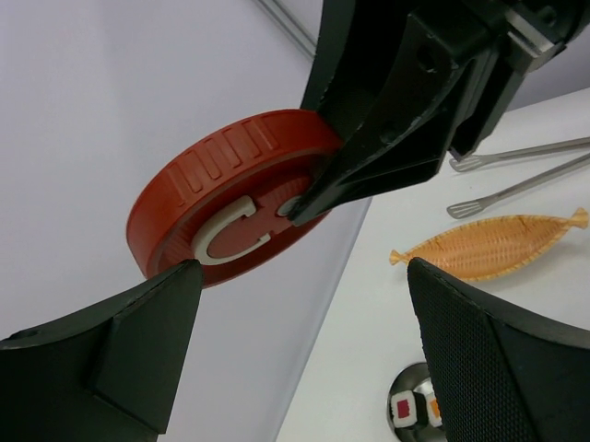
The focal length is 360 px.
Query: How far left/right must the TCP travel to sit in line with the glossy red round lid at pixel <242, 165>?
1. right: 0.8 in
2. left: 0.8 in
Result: 2
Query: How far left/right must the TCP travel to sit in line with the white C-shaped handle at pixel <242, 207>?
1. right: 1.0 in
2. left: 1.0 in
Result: 2
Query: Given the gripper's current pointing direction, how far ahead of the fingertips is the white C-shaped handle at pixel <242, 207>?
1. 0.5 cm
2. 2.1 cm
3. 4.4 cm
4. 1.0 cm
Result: 2
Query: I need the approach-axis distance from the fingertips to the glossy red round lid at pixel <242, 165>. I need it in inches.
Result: 0.6 in
